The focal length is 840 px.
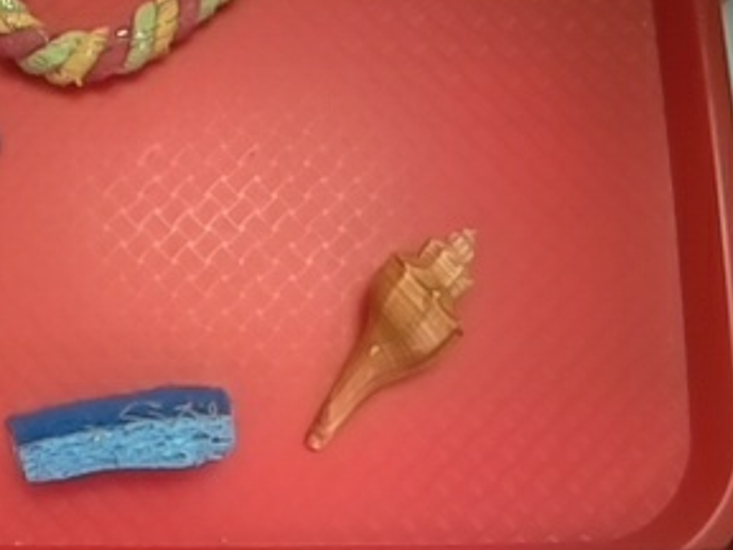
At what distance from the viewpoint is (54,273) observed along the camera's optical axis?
283 millimetres

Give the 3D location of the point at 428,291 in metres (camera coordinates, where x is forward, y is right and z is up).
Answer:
(0.300, 0.022, -0.006)

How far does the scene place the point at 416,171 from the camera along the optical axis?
325 millimetres

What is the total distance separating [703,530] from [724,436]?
0.115ft

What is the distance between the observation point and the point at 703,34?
0.35 m

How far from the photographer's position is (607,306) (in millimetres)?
333

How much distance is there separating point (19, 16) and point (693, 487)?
0.30 metres

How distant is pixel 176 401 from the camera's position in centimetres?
26.3

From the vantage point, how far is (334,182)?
316 millimetres

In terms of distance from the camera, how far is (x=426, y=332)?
0.30m

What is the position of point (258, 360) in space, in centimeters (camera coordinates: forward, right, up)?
(29.6, -3.7, -3.0)

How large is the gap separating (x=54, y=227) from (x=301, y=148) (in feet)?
0.31

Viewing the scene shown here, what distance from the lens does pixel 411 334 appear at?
0.30 m

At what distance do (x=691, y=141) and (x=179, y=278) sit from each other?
20.0 cm

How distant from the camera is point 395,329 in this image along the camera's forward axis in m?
0.30

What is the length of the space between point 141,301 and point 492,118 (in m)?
0.15

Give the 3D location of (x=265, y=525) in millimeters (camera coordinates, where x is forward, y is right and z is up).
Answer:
(285, -33, -86)

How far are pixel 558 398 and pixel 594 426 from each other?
0.02 m
